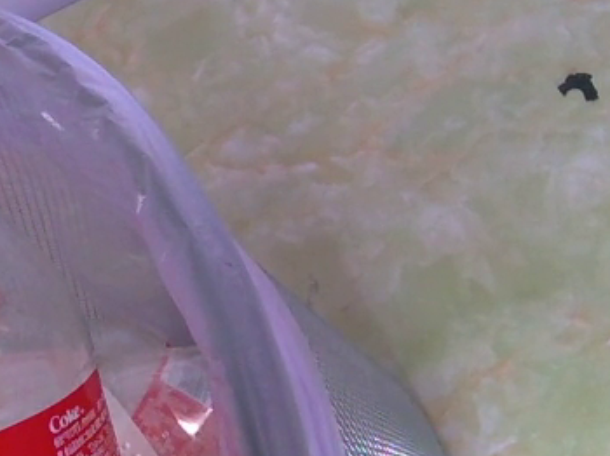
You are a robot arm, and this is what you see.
| depth gap pixel <314, 91> vs pixel <284, 415> (centimeters) | 35.9 |
| sensor-to-pixel <605, 350> distance (centimeters) | 33.2 |
| distance camera to pixel <516, 227> (centimeters) | 36.7 |
